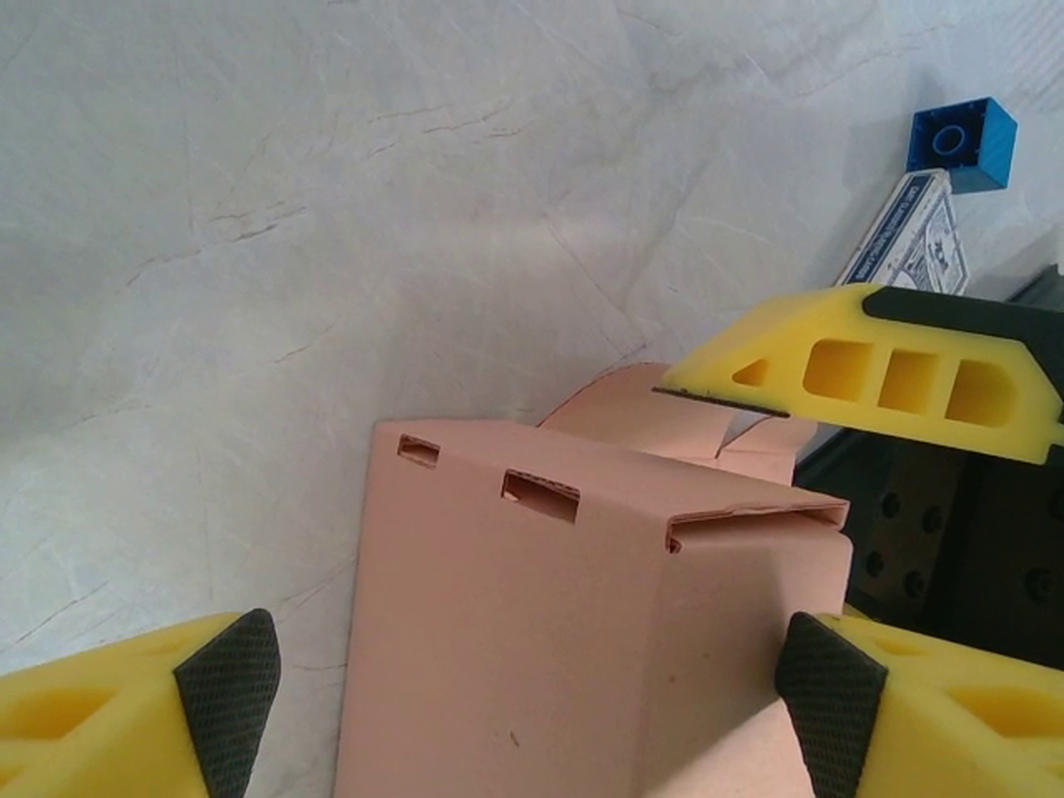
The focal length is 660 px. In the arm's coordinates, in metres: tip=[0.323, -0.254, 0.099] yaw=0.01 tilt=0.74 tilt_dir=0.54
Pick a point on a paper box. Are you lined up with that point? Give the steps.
Paper box: at (574, 602)
Going straight down, the gripper lands at: (313, 521)
Error right in the image ≈ 0.008 m
Error up in the image ≈ 0.005 m (measured in the arm's xy plane; from this camera angle, the point appears below the landing spot)
Image right, in the arm's axes = (cos(yaw), sin(yaw)) = (cos(0.01), sin(0.01)) = (1.000, 0.010)
Image up, in the arm's axes = (-sin(yaw), cos(yaw)) = (-0.010, 1.000)
Move = error right × image right + error up × image up = 0.008 × (1.000, 0.010) + 0.005 × (-0.010, 1.000) = (0.008, 0.005) m
New position = tip + move = (0.323, -0.254) + (0.008, 0.005) = (0.331, -0.249) m
Length of the move = √(0.008² + 0.005²) = 0.009 m
Lined up (within 0.02 m)? 0.009 < 0.02, so yes
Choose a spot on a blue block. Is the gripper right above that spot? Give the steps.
Blue block: at (966, 140)
Going straight down, the gripper lands at: (313, 521)
Error right in the image ≈ 0.296 m
Error up in the image ≈ 0.132 m
Image right, in the arm's axes = (cos(yaw), sin(yaw)) = (cos(0.01), sin(0.01)) = (1.000, 0.010)
Image up, in the arm's axes = (-sin(yaw), cos(yaw)) = (-0.010, 1.000)
Move = error right × image right + error up × image up = 0.296 × (1.000, 0.010) + 0.132 × (-0.010, 1.000) = (0.295, 0.135) m
New position = tip + move = (0.323, -0.254) + (0.295, 0.135) = (0.618, -0.119) m
Length of the move = √(0.295² + 0.135²) = 0.324 m
Lined up (within 0.02 m)? 0.324 ≥ 0.02, so no
